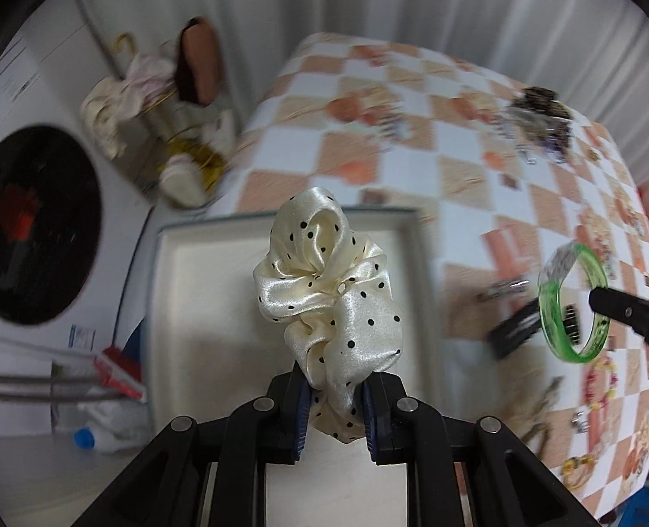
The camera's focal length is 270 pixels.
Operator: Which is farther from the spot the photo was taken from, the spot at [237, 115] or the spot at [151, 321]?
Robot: The spot at [237, 115]
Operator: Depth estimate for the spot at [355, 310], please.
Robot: Approx. 3.9 inches
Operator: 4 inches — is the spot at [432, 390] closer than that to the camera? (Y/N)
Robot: N
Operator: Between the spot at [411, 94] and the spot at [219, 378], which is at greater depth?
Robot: The spot at [411, 94]
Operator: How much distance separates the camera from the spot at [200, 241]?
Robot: Approx. 8.5 inches
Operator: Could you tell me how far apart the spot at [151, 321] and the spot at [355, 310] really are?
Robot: Approx. 6.2 inches
